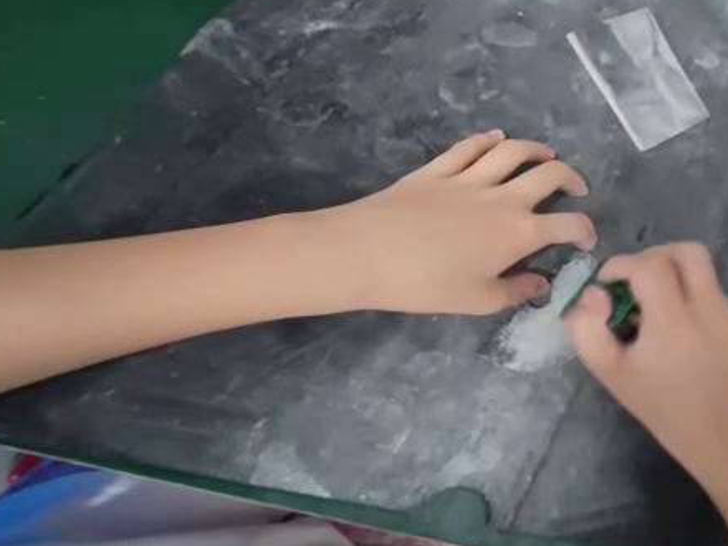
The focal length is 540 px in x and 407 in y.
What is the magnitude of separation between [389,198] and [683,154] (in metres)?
0.22

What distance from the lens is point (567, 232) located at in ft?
0.75

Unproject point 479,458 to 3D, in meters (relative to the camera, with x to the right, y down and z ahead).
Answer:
(0.055, 0.117, 0.254)

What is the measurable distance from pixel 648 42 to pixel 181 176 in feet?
0.93

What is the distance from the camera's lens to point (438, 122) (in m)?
0.26

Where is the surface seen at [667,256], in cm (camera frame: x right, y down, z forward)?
(13.1, -0.9, 21.3)

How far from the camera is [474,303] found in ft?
0.69

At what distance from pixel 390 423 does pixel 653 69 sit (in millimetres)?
305

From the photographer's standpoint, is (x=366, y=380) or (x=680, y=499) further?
(x=680, y=499)

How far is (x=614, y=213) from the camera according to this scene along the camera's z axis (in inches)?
11.30

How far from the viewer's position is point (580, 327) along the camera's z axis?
0.749 ft

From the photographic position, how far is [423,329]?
0.25 metres

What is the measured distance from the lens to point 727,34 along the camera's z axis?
32.9cm

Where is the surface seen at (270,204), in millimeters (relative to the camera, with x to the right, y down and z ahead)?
(-37, -37, 236)

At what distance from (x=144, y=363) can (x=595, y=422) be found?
214 millimetres

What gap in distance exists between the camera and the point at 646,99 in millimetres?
290

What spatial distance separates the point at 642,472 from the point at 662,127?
269mm

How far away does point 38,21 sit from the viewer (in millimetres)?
220

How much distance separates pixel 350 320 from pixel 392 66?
0.16 m
